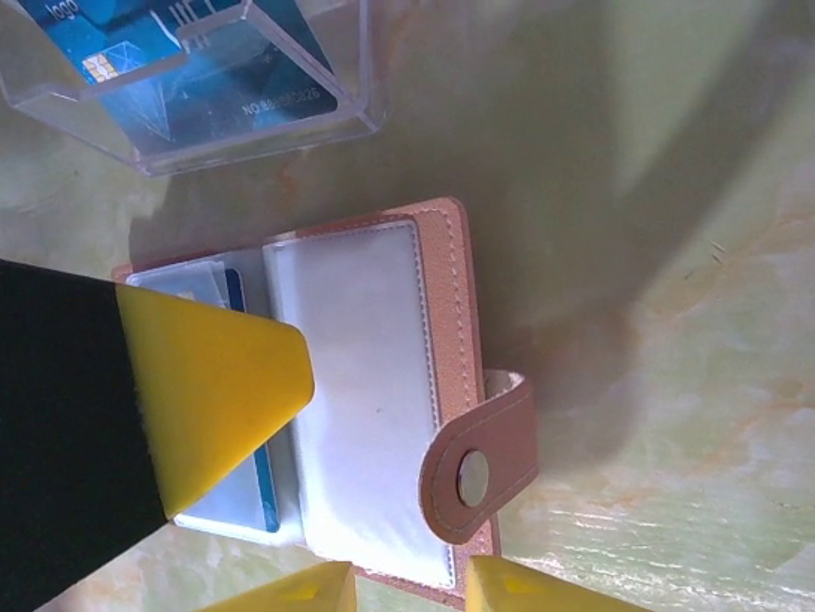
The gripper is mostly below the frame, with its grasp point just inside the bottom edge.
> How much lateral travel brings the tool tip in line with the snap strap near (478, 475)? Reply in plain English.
1.2 cm right, roughly.
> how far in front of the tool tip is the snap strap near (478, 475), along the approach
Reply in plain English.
1.5 cm more.
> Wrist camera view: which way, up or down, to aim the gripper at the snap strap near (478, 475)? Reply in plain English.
In the picture, up.
